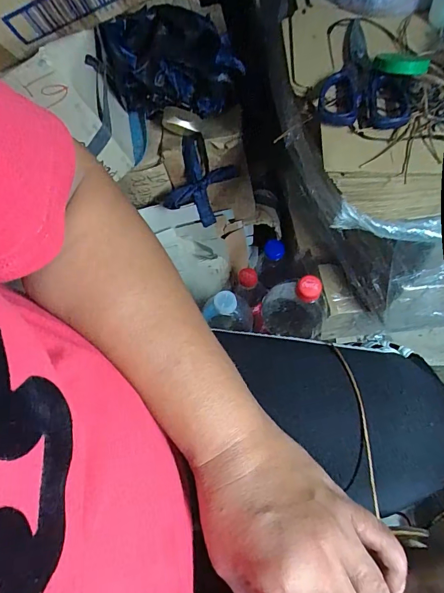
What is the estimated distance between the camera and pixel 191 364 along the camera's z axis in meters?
0.23

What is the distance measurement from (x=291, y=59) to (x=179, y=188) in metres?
0.20

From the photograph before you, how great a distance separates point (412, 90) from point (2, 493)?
437mm

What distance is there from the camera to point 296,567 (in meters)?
0.19

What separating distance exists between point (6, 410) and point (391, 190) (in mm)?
348

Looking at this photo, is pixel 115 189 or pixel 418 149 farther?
pixel 418 149

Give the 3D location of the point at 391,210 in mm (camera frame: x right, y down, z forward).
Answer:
(160, -81, 367)

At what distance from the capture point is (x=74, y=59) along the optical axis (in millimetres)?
410

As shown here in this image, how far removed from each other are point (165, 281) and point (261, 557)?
0.16 meters

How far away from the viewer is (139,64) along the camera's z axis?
1.557 feet

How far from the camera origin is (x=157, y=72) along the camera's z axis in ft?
1.59

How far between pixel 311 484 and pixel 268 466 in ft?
0.09

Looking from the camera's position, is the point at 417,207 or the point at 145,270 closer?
the point at 145,270

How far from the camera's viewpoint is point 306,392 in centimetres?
30.4

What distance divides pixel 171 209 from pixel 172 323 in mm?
331

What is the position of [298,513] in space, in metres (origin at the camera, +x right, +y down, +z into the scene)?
(0.040, 0.114, 0.204)

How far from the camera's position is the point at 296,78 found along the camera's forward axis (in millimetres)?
397

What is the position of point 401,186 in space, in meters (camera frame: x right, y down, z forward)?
(0.163, -0.100, 0.354)

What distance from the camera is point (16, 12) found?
35.9cm

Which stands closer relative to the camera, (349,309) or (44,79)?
(44,79)

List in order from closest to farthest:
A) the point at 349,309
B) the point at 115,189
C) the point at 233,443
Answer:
the point at 233,443 → the point at 115,189 → the point at 349,309

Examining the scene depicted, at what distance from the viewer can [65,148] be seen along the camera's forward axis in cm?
22.9

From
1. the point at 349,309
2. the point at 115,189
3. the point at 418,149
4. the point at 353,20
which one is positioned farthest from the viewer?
the point at 349,309
